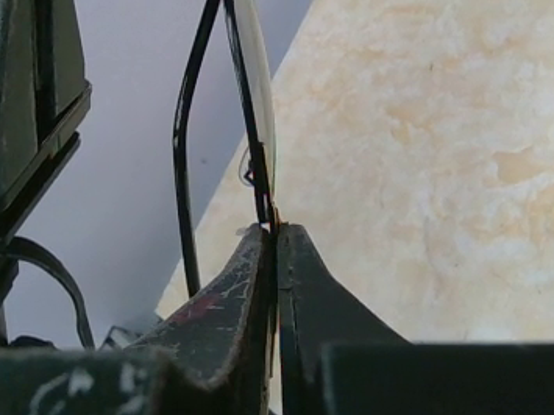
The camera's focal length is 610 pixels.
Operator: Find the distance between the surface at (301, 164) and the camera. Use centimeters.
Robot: About 58.8 cm
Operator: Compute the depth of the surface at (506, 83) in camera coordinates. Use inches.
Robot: About 18.1 in
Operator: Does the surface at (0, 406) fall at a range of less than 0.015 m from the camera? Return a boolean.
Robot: False
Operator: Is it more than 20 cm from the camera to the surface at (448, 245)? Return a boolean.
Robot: True
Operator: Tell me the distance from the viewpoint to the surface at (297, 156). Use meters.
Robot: About 0.599 m
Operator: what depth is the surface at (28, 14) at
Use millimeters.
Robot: About 130 mm
